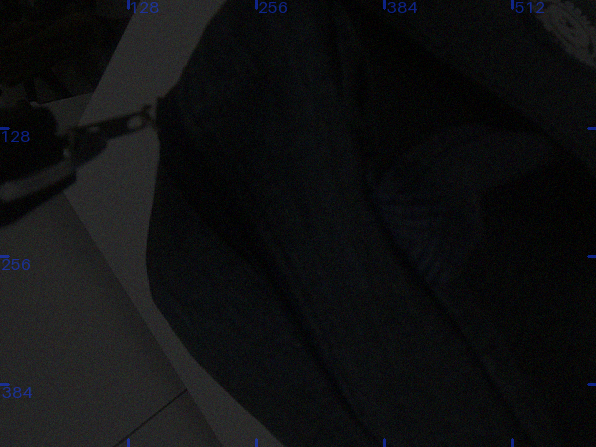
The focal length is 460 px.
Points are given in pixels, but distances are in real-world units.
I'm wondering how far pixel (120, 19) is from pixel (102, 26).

Approximately 5.7 cm.

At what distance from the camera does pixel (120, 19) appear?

Pixel (120, 19) sits about 108.0 cm away.

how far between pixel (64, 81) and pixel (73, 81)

Approximately 4.2 cm.

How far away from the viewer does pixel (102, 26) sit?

That's 110.2 cm.

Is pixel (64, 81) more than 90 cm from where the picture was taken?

yes

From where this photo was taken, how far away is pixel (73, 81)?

Approximately 123.7 cm.

